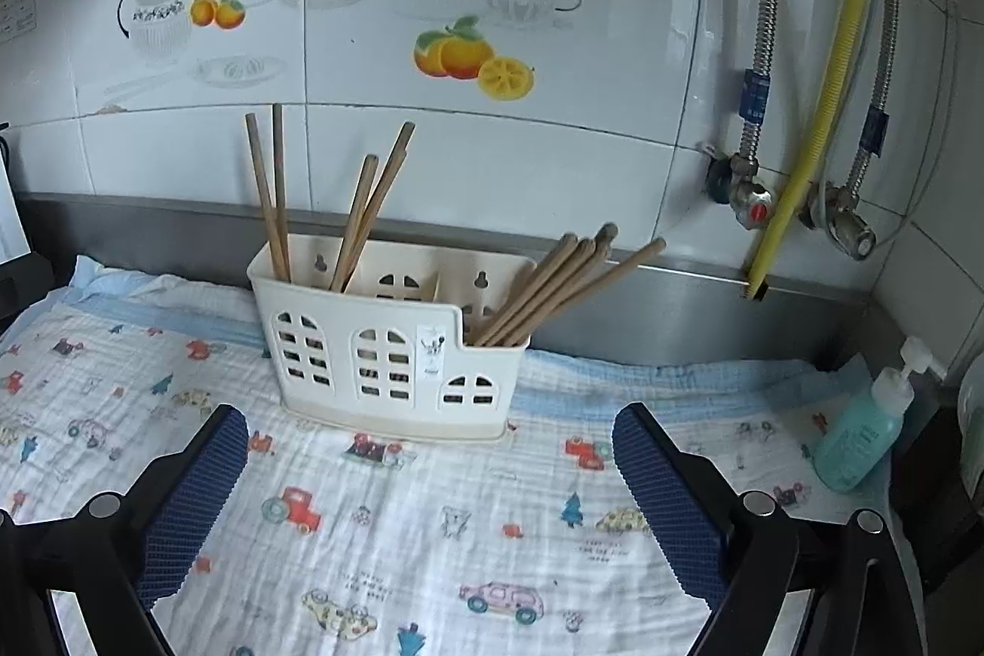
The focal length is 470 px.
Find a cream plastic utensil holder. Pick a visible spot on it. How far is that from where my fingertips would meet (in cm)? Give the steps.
Where the fingertips would meet: at (431, 407), depth ≈ 12.9 cm
Cream plastic utensil holder: at (375, 357), depth ≈ 31.4 cm
Ahead = object depth - fingertip depth = 31.4 - 12.9 = 18.5 cm
Right of the fingertips ≈ -3.6 cm
Down from the fingertips ≈ 1.7 cm
Straight-line distance = √(ahead² + right² + down²) = √(18.5² + (-3.6)² + 1.7²) = 18.9 cm
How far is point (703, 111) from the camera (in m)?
0.326
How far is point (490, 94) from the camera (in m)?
0.361
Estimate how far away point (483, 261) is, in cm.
33.3
